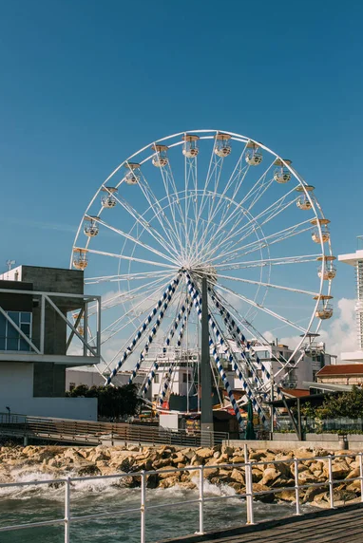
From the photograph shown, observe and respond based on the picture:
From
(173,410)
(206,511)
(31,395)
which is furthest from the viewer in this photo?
(173,410)

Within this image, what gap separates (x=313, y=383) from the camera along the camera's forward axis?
37.8 m

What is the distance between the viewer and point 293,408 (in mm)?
36432

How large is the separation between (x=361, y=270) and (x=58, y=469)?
990 inches

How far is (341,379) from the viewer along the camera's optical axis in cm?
7740

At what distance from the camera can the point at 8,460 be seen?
29.2 meters

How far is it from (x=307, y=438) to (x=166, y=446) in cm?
622

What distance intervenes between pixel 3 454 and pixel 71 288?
17.2 metres

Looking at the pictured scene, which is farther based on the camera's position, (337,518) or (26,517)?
(26,517)

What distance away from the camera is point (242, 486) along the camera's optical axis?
23.1 meters

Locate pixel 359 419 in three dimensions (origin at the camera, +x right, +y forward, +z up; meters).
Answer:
(7.84, 30.74, -6.51)

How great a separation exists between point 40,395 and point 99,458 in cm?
1647

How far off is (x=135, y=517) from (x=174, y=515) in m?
1.20

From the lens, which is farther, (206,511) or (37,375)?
(37,375)

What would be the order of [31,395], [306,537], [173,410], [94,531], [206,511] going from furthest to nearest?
[173,410], [31,395], [206,511], [94,531], [306,537]

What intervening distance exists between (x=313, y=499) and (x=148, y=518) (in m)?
5.01

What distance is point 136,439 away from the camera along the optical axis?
32.5m

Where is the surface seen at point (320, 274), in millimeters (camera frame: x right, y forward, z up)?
(8393, 42128, -202)

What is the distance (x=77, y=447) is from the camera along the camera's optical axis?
31589 millimetres

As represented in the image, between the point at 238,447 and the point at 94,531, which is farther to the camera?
the point at 238,447

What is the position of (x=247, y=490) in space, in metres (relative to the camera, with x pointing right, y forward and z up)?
(1.05, 11.09, -3.48)

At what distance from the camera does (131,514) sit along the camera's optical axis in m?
19.6

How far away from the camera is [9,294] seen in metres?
42.3
